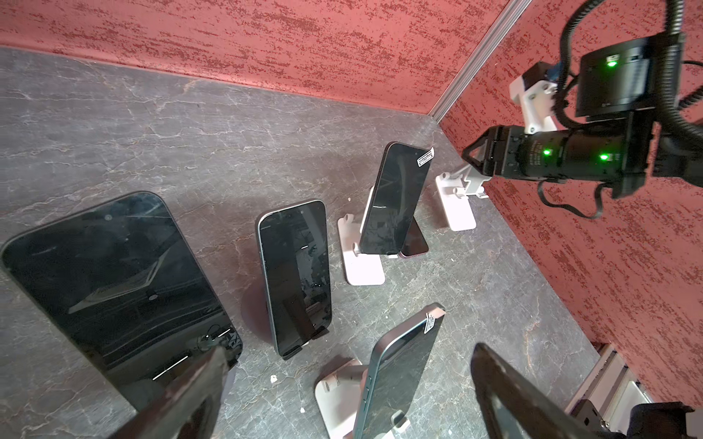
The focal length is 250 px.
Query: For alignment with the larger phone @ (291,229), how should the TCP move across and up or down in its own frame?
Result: Left: 5.2 cm, down: 2.3 cm.
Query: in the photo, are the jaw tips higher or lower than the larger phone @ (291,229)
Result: Lower.
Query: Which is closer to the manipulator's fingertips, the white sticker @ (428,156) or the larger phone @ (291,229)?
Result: The larger phone.
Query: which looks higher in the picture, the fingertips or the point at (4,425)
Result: The fingertips.
